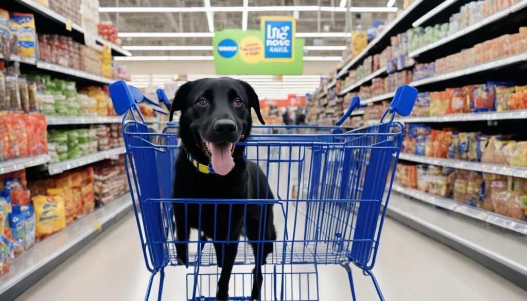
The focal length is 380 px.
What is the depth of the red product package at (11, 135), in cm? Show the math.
Endpoints: (7, 112), (11, 159)
Real size ≈ 29.9 cm
Size in pixels = sqrt((11 - 7)^2 + (159 - 112)^2) = 47 px
Depth = focal length * real size / size in pixels = 380 * 29.9 / 47 = 241.7 cm
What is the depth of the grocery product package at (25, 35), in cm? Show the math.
Endpoints: (22, 13), (28, 57)
Real size ≈ 32.0 cm
Size in pixels = sqrt((28 - 22)^2 + (57 - 13)^2) = 44 px
Depth = focal length * real size / size in pixels = 380 * 32.0 / 44 = 276.4 cm
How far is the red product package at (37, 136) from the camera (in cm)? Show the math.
Endpoints: (35, 112), (39, 155)
Real size ≈ 30.2 cm
Size in pixels = sqrt((39 - 35)^2 + (155 - 112)^2) = 43 px
Depth = focal length * real size / size in pixels = 380 * 30.2 / 43 = 266.9 cm
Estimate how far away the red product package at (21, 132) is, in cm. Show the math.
Endpoints: (20, 113), (24, 157)
Real size ≈ 29.3 cm
Size in pixels = sqrt((24 - 20)^2 + (157 - 113)^2) = 44 px
Depth = focal length * real size / size in pixels = 380 * 29.3 / 44 = 253.0 cm
